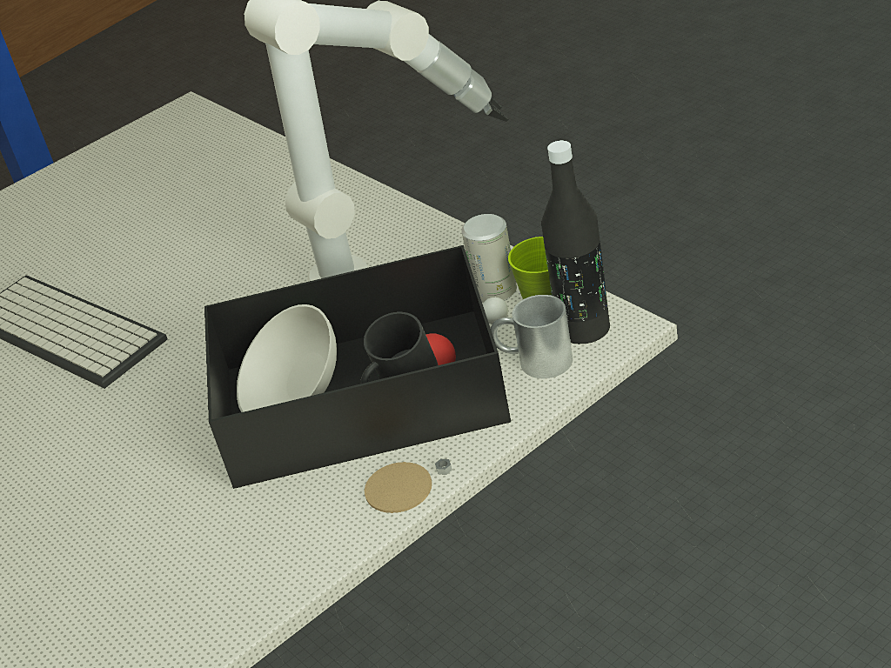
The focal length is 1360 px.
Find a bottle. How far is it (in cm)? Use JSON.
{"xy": [574, 251], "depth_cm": 181.9}
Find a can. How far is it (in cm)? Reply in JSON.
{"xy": [489, 256], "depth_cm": 196.9}
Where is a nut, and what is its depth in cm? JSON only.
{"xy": [442, 469], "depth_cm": 174.9}
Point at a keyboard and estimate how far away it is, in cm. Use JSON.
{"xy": [73, 331], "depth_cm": 212.7}
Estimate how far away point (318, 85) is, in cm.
445.8
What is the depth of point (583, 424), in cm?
296.4
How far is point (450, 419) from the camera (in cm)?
179.3
